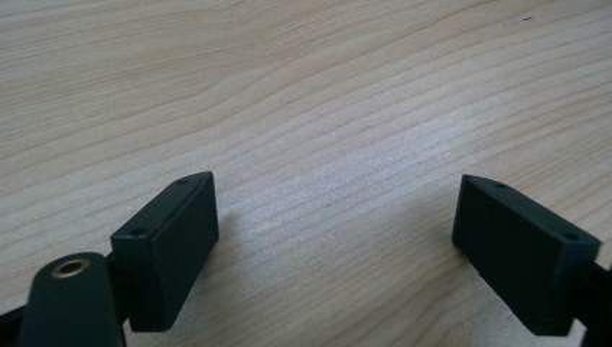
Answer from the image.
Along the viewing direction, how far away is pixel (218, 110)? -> 12.9cm
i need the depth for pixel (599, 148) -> 12.6cm
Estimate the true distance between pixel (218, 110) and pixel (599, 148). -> 15.6cm
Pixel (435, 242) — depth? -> 10.8cm
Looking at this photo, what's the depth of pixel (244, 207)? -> 11.1cm
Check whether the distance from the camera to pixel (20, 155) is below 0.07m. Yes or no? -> no
